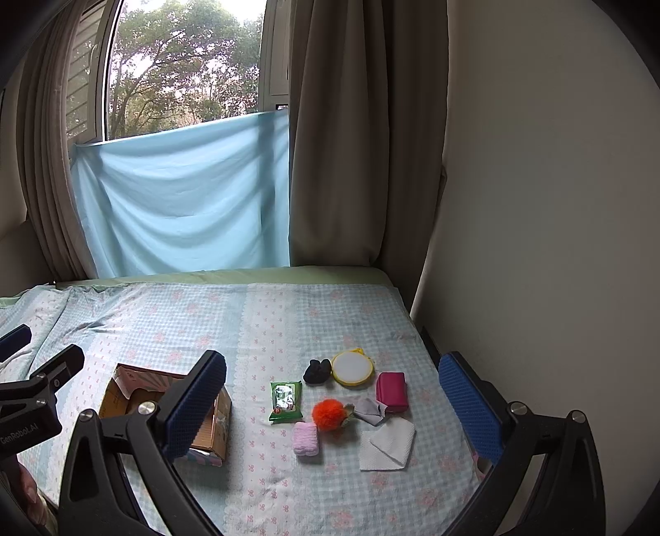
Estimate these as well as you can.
1. Which is more close to camera, point column 274, row 476 or point column 349, row 180?
point column 274, row 476
2. how much behind point column 217, row 408 is point column 335, row 296
roughly 45.0 centimeters
3. In terms of distance to the camera, which is greater: point column 213, row 357 or point column 120, row 354?
point column 120, row 354
4. How far back from the lens is point column 152, row 379?
roughly 48.1 centimeters
5. Distance from point column 274, row 476 to point column 213, row 357?
roughly 47.6 centimeters
